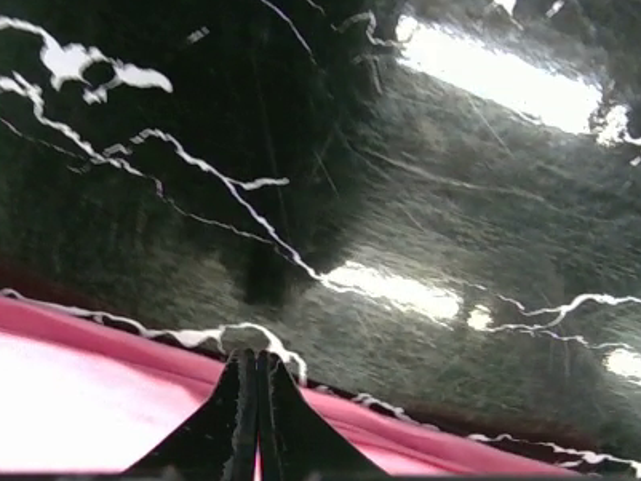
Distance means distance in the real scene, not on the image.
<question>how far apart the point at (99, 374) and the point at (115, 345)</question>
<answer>9 millimeters</answer>
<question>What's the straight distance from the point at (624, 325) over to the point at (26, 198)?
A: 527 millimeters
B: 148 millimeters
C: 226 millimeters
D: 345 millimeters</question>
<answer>B</answer>
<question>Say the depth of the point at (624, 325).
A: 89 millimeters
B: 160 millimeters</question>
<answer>B</answer>
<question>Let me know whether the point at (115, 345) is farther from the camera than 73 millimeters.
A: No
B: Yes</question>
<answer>B</answer>
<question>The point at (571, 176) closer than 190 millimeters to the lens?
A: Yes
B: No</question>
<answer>A</answer>
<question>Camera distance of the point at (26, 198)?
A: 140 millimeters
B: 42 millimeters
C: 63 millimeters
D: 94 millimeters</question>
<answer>A</answer>
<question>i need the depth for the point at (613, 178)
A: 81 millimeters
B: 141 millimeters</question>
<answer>B</answer>
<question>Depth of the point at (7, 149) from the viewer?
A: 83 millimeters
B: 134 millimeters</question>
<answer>B</answer>
